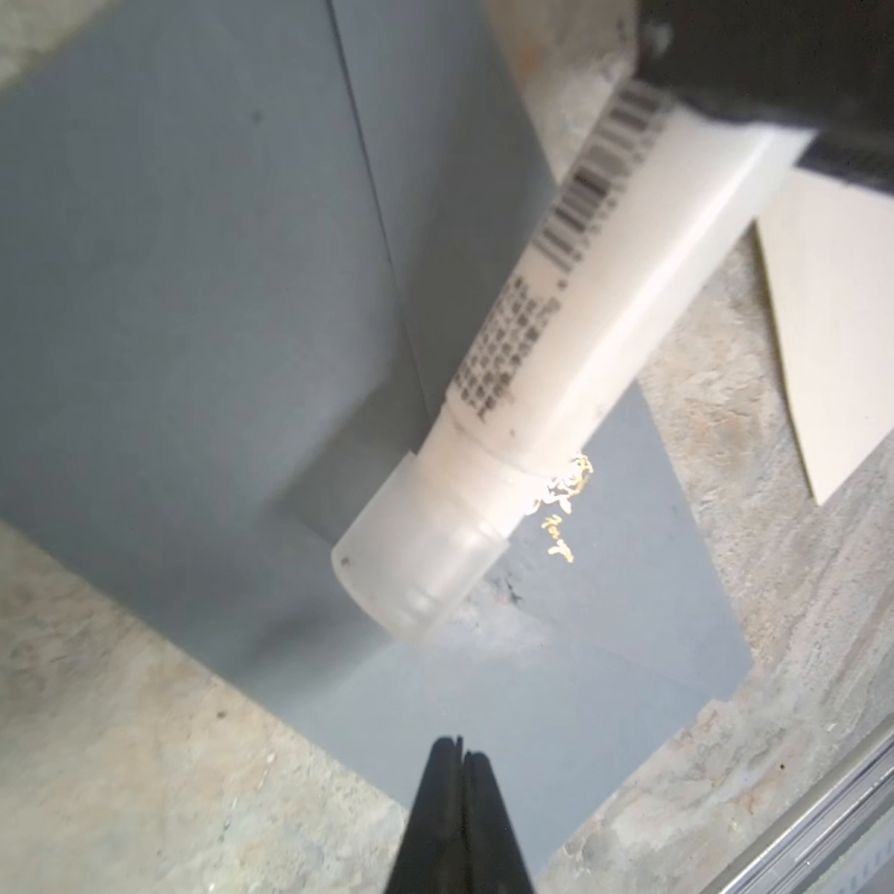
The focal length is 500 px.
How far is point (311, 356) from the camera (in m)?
0.091
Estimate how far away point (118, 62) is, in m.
0.070
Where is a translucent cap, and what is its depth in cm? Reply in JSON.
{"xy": [420, 547], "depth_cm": 8.9}
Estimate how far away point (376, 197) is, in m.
0.087
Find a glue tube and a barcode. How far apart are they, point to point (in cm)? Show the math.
Glue tube: at (673, 178), depth ≈ 6.0 cm
Barcode: at (614, 147), depth ≈ 6.3 cm
Gap across the image ≈ 0.8 cm
Depth gap = 6.3 − 6.0 = 0.3 cm
Total distance = √(gap across the image² + depth gap²) = √(0.8² + 0.3²) = 0.9 cm
